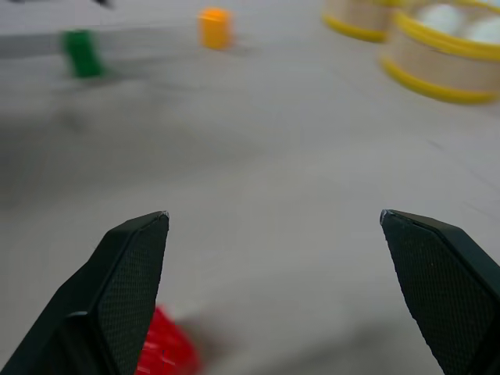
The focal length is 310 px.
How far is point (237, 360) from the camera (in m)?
0.140
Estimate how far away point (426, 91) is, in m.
0.368
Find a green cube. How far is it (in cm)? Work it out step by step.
Location: (82, 52)
Edge pixels: (68, 58), (95, 49)
Size in pixels = √((95 − 68)² + (58 − 49)²) = 28 px
Physical size ≈ 2.9 cm
Distance = focal length × physical size ÷ size in pixels = 310 × 2.9 ÷ 28 = 32.1 cm
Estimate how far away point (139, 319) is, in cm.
7.3
